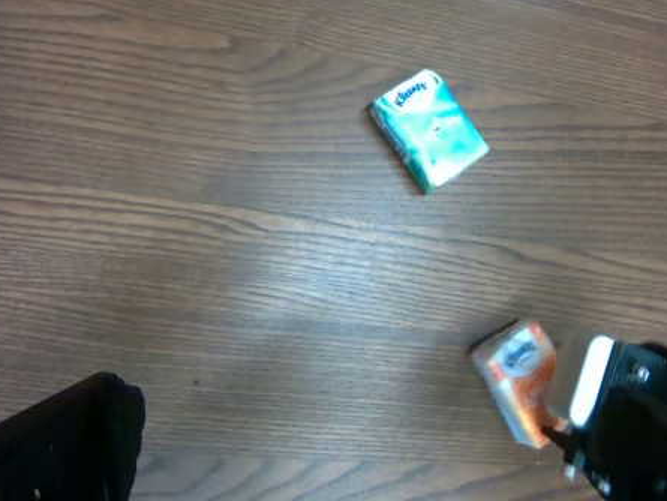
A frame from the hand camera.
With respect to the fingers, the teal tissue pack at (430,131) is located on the right.
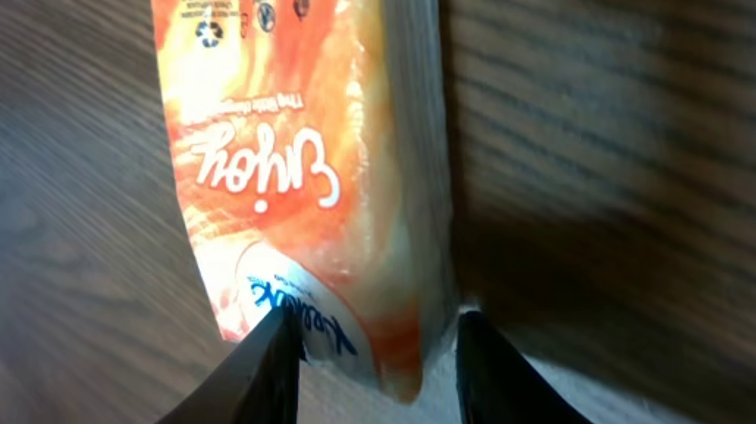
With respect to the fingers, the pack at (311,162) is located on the left.
